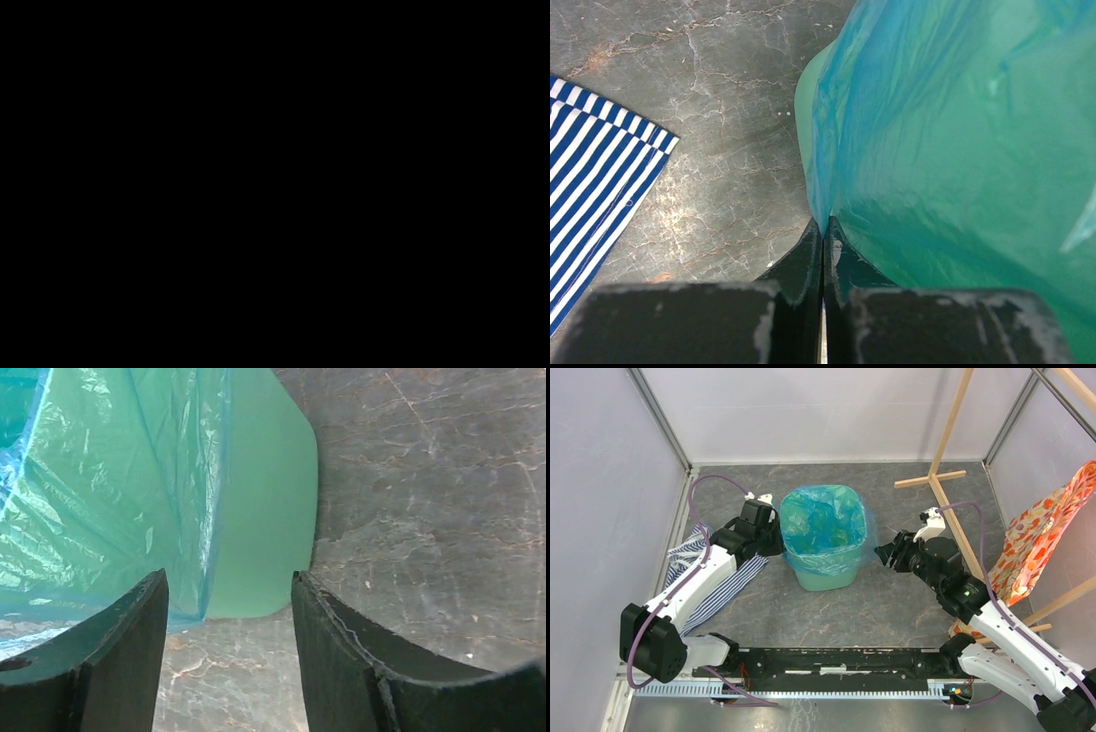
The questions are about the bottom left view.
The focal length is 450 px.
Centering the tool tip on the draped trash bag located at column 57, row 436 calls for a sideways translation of 5.1cm to the left.
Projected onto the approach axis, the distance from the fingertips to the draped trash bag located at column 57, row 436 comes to 2.5cm.
